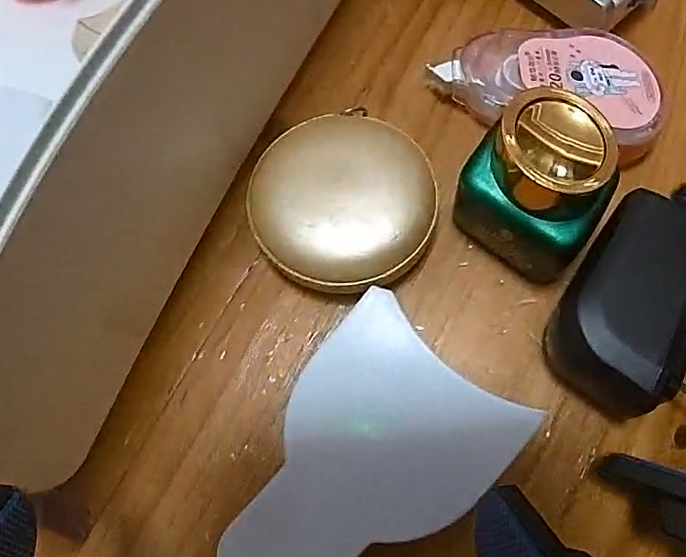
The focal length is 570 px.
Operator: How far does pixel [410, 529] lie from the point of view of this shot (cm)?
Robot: It's about 11.7 centimeters away.
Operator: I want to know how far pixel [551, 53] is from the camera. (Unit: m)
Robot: Close to 0.161 meters.
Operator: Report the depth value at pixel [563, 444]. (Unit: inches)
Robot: 5.6 inches, roughly.
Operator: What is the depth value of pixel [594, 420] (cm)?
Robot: About 14.3 centimeters from the camera.
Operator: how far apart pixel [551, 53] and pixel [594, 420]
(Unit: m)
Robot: Around 0.110 meters.
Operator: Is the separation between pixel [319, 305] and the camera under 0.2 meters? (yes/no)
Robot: Yes.
